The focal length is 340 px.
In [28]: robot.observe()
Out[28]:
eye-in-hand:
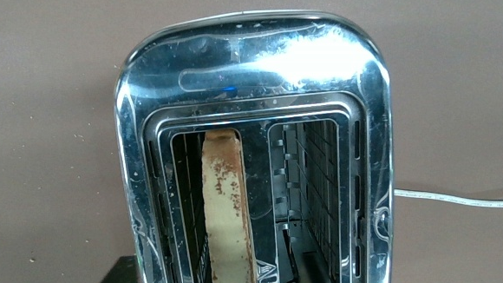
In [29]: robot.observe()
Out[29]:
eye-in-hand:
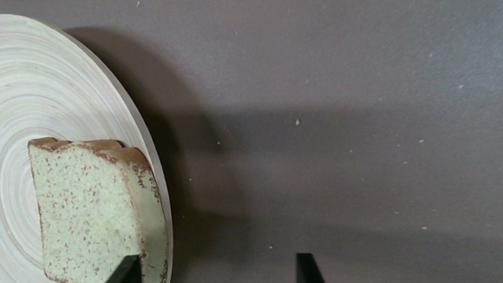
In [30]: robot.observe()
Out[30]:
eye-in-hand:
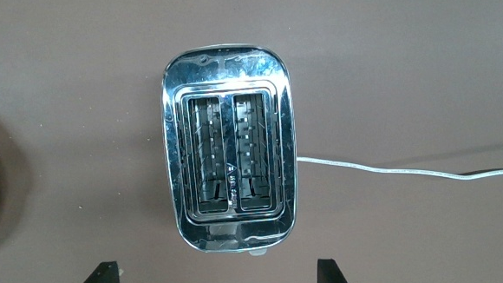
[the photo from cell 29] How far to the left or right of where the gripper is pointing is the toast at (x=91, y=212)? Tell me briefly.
About 0.088 meters to the left, I think.
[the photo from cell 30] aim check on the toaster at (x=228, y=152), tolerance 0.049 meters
yes
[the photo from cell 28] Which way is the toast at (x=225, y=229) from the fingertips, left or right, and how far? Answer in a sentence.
It comes to 0.004 meters to the right.
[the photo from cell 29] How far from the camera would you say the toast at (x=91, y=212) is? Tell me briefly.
0.223 meters or so.
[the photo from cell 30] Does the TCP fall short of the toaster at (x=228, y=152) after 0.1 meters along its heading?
yes
